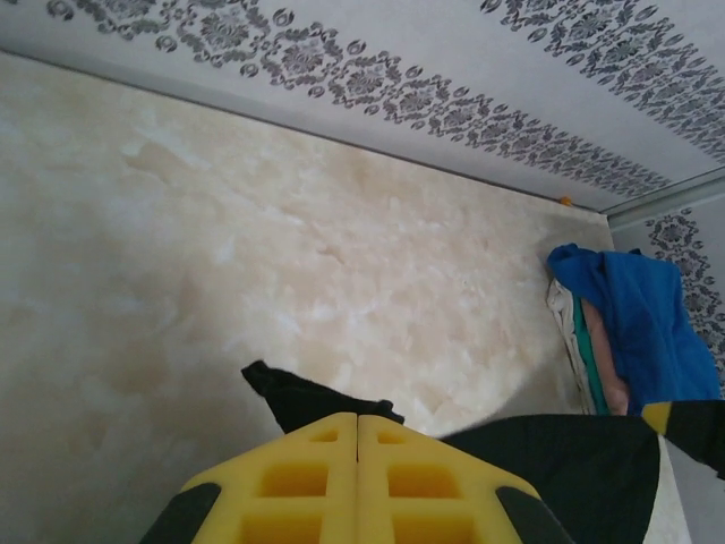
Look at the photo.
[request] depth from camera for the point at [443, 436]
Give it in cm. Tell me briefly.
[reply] Measured from the camera, the point at [443, 436] is 41.1 cm away.
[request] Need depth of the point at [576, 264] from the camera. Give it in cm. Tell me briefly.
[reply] Measured from the camera, the point at [576, 264] is 55.8 cm away.
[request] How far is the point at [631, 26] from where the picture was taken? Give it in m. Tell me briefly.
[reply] From the lens, the point at [631, 26] is about 0.346 m away.
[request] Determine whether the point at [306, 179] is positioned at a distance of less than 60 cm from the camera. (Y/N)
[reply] Y
